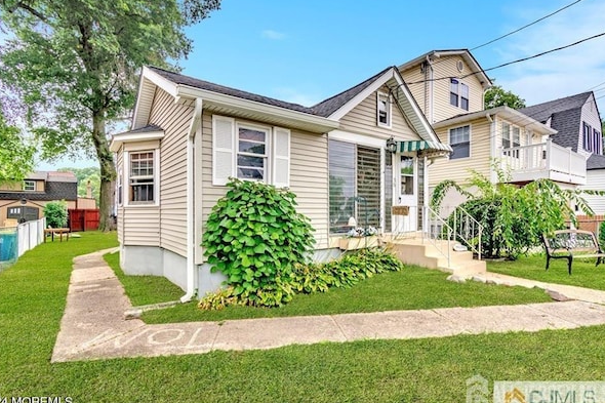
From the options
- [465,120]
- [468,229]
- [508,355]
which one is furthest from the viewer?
[465,120]

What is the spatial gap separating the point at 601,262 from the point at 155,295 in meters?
11.3

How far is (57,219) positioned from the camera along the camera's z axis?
17.9 metres

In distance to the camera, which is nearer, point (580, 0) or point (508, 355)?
point (508, 355)

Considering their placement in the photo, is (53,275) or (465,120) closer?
(53,275)

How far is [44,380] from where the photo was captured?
2691 mm

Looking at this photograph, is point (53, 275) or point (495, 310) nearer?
point (495, 310)

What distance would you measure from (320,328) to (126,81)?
19.2 meters

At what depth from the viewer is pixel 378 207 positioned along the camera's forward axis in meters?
8.23

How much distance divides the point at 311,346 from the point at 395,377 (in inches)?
39.3

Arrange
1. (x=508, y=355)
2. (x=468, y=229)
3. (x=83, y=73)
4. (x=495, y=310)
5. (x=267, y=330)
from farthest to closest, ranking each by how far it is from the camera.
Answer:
(x=83, y=73), (x=468, y=229), (x=495, y=310), (x=267, y=330), (x=508, y=355)

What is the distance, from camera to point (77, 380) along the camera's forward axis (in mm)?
2692

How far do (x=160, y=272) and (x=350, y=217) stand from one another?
4.85 meters

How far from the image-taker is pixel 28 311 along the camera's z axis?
4.59 m

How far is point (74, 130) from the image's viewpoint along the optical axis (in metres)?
18.1

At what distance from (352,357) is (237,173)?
12.5ft

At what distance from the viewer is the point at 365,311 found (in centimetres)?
461

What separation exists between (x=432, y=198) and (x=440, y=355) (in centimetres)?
697

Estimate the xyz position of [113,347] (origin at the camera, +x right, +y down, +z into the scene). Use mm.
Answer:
(-2175, 1672, 3410)

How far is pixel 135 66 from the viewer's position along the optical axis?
17.2 metres

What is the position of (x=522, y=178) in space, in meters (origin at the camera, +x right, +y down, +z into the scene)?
(9.14, -0.94, 12.78)

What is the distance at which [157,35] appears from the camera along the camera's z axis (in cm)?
1635

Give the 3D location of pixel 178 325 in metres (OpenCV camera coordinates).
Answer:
(-1.69, 1.70, 4.08)
